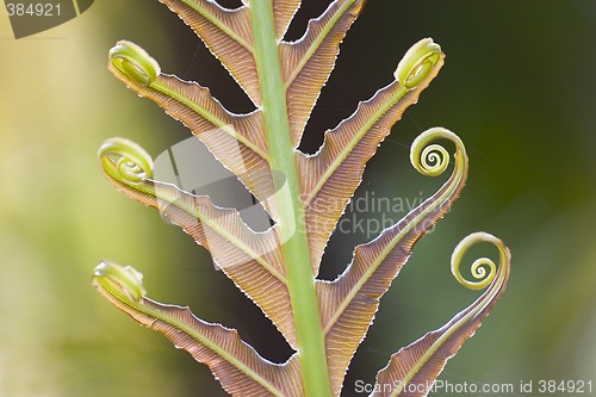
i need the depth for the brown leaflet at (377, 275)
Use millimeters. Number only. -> 244
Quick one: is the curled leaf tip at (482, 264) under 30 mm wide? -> yes
